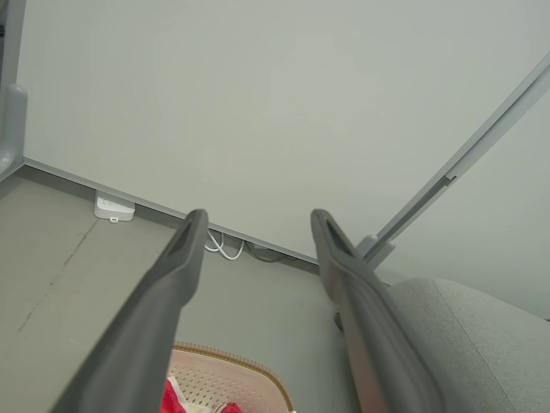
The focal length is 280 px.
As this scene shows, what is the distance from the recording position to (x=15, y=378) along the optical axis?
40.1cm

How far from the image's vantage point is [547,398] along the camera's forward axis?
41.9 cm

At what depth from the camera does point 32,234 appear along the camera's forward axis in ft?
1.893

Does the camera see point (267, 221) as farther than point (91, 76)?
Yes

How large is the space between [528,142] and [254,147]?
0.715 meters

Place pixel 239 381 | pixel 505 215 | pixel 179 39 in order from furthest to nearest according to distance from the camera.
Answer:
pixel 505 215 → pixel 179 39 → pixel 239 381

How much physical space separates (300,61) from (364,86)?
15.1 centimetres

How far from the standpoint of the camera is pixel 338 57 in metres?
0.559

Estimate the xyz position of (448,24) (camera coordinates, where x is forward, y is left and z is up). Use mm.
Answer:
(539, -346, 361)

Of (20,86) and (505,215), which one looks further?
(505,215)

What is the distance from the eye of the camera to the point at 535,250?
38.78 inches

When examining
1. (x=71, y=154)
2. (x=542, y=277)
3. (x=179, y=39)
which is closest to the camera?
(x=179, y=39)

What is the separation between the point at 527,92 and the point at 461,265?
0.604 meters

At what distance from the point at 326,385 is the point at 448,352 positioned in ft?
1.012

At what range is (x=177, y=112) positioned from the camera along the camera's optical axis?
1.942ft

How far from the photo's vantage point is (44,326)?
1.545 ft

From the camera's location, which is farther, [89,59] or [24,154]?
[24,154]

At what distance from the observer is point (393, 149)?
69.6 centimetres

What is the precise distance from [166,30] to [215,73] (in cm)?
11.5

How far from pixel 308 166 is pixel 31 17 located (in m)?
0.625

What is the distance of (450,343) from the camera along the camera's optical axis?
50.1 centimetres

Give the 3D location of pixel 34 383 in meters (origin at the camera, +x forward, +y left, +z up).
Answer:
(0.410, 0.369, -0.273)

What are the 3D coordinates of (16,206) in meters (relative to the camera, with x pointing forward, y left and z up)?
(0.605, 0.587, 0.000)
